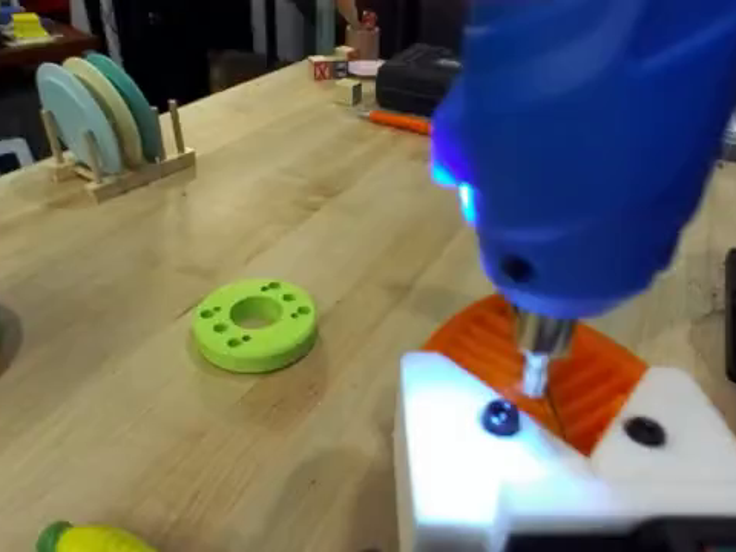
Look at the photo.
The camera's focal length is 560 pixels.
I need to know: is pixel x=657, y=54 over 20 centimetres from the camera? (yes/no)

No

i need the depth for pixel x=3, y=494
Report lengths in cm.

30.6 centimetres

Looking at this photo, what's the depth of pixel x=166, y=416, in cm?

35.4 centimetres

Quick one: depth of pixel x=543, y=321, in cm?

11.3 centimetres

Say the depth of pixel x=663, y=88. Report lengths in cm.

9.7 centimetres

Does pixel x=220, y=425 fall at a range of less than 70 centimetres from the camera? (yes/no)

Yes

